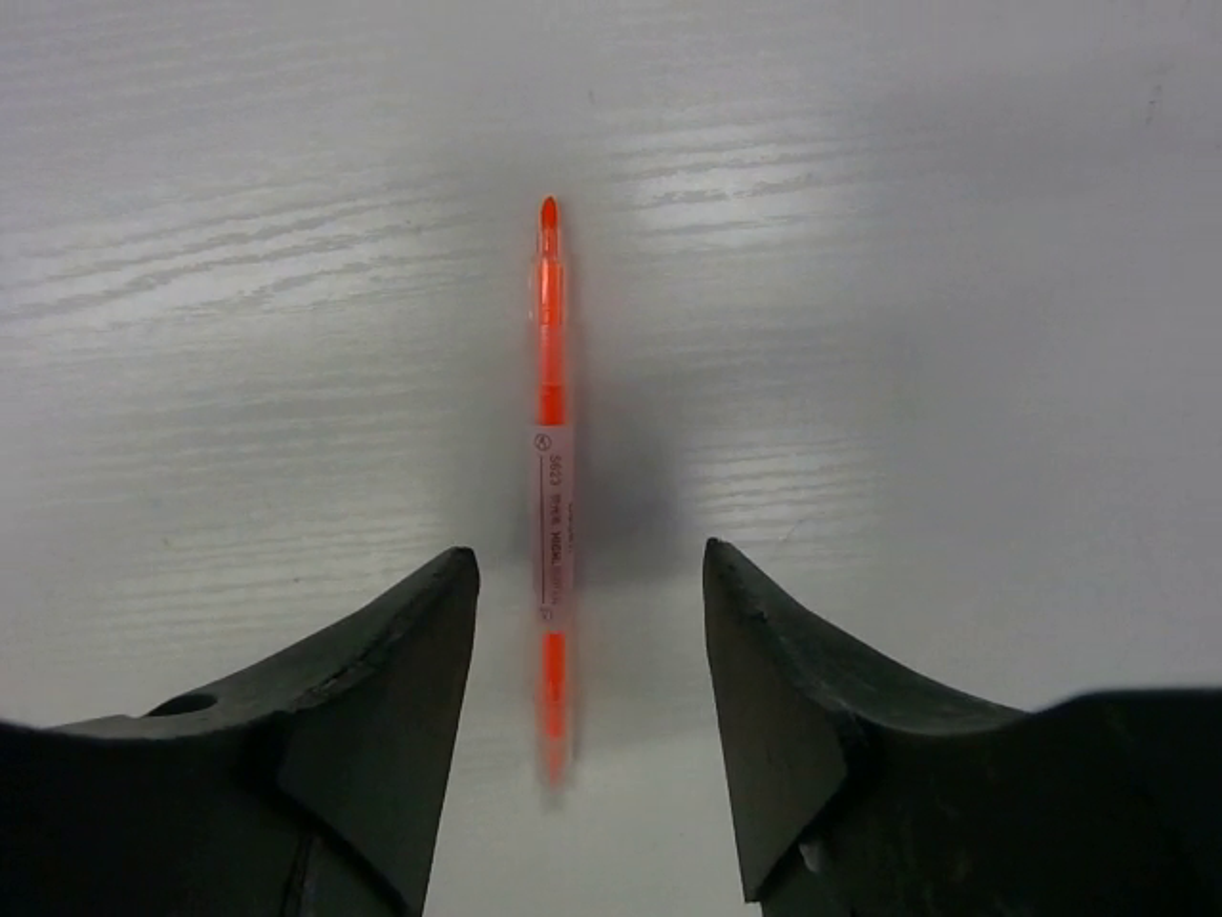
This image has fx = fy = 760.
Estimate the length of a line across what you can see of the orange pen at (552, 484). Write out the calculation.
True span ~ 13.9 cm
Endpoints: (552, 199), (552, 784)
Span in pixels = 784 - 199 = 585 px
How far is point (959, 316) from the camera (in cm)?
16.5
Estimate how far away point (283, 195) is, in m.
0.147
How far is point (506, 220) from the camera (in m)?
0.152
